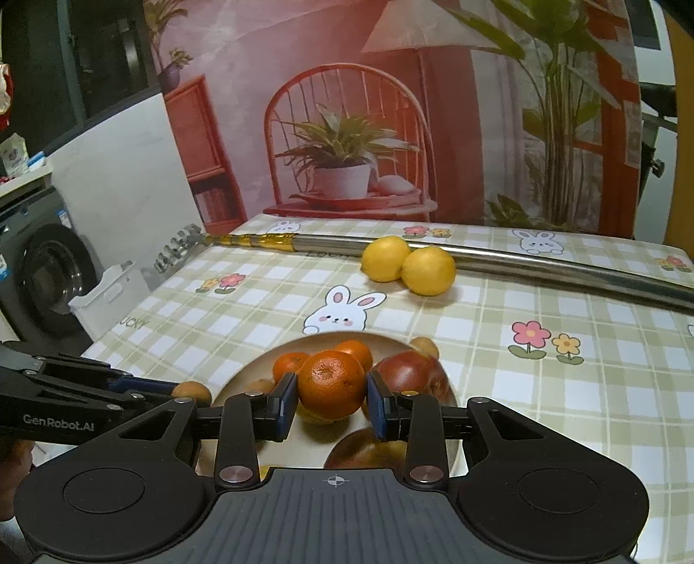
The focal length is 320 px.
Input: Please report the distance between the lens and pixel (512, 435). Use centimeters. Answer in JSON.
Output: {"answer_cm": 7.3}
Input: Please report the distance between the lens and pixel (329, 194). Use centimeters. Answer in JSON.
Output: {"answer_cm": 78.2}
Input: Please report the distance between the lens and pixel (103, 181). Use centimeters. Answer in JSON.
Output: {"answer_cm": 113.1}
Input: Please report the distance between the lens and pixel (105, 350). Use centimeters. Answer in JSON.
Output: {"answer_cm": 39.8}
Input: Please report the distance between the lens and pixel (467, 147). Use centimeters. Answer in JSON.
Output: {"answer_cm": 58.5}
